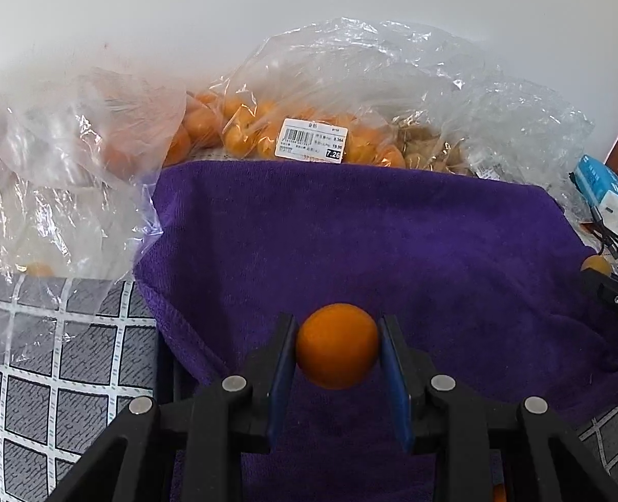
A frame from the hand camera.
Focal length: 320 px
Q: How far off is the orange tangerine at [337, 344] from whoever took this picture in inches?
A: Depth: 3.9 inches.
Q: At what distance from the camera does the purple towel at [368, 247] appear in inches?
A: Looks like 8.2 inches.
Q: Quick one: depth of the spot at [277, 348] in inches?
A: Somewhere near 3.8 inches.
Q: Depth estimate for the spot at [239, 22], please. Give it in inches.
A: It's roughly 10.2 inches from the lens.
